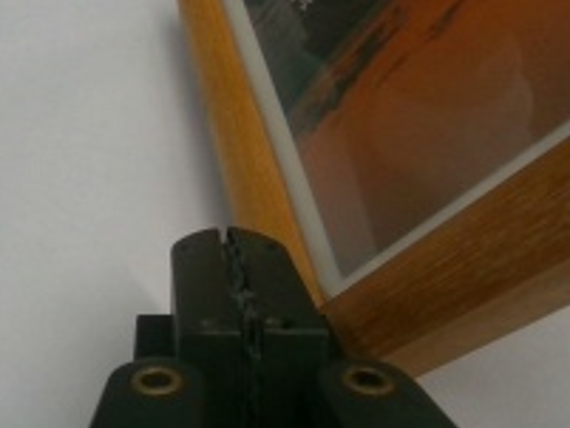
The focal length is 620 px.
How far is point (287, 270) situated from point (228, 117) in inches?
2.39

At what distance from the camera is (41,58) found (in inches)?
6.34

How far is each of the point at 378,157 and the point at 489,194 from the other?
0.086 feet

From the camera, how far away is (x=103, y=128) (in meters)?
0.152

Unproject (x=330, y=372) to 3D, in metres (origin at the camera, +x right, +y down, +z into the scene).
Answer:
(0.005, 0.018, 0.070)

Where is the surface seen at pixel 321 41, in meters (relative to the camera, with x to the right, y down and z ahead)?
(0.007, -0.034, 0.128)

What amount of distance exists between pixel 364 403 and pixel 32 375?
7.6 centimetres

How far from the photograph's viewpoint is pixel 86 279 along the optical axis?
0.420 ft

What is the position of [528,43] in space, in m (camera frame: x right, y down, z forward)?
(0.033, -0.024, 0.094)

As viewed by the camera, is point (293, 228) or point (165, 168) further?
point (165, 168)

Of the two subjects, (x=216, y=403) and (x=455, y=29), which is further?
(x=455, y=29)

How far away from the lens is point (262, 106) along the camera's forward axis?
0.458 feet

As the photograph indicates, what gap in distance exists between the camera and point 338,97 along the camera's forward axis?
122mm

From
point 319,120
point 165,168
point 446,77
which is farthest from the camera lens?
point 165,168

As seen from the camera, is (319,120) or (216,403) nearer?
(216,403)

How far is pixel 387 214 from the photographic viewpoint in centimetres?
10.8

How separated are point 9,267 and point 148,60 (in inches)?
2.86

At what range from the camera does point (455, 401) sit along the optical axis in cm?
13.0

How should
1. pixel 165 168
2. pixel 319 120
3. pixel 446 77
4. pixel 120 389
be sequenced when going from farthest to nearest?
1. pixel 165 168
2. pixel 319 120
3. pixel 446 77
4. pixel 120 389

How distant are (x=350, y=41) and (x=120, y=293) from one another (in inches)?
2.69

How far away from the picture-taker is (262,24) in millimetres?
144

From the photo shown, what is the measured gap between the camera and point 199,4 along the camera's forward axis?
0.156 metres

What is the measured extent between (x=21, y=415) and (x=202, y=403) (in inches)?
2.56
